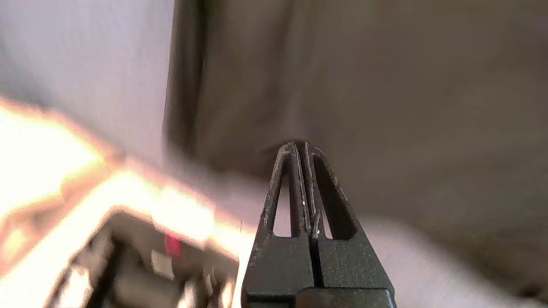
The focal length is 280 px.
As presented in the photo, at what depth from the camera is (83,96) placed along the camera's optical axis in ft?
0.630

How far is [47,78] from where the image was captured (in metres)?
0.191

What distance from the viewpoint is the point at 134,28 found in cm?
17.8

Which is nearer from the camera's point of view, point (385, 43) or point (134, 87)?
point (385, 43)

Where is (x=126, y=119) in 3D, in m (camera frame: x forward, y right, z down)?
(0.195, -0.106, -0.025)

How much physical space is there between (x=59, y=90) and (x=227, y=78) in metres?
0.134

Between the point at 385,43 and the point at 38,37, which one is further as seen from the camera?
the point at 38,37

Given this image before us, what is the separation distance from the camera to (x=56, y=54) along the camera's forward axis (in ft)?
0.607

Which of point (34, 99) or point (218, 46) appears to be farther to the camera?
point (34, 99)

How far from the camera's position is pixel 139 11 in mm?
176

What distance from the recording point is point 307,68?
0.146 m

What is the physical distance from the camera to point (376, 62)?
0.460 feet

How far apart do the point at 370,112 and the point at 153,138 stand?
15.0cm

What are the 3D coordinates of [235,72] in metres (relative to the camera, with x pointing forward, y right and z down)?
(0.150, -0.022, -0.046)

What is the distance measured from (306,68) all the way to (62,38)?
0.545 feet

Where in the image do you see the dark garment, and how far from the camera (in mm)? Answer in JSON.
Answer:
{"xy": [385, 86], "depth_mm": 144}

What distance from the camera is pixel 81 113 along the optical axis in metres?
0.196

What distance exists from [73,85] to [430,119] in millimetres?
232
